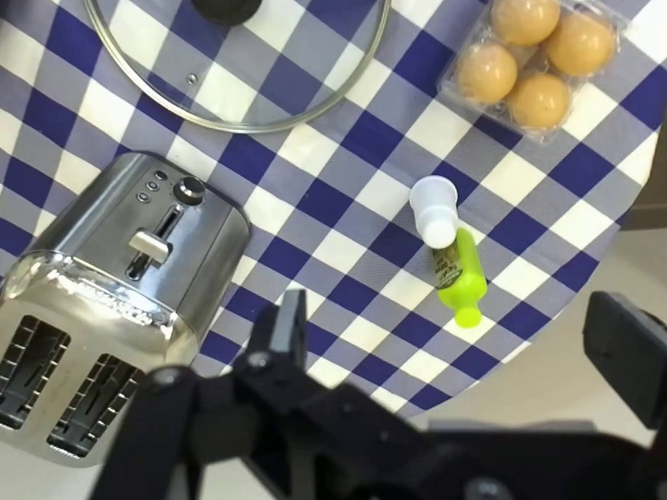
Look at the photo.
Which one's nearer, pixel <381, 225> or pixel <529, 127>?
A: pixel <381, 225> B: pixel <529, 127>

B

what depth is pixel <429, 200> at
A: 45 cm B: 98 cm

A

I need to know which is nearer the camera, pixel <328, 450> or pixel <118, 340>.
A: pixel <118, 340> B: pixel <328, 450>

B

